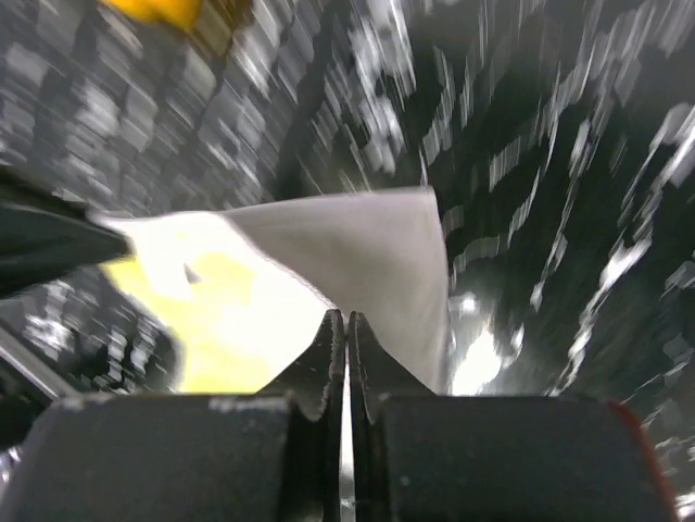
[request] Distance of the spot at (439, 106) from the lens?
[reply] ~31.5 cm.
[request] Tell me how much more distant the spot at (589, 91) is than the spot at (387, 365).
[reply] ~18.4 cm.
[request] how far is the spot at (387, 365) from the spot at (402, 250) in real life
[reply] ~23.2 cm.
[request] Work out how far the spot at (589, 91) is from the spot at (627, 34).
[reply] ~3.9 cm.
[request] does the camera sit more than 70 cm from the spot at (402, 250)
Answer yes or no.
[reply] No.
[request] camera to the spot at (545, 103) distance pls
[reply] ~28.9 cm.
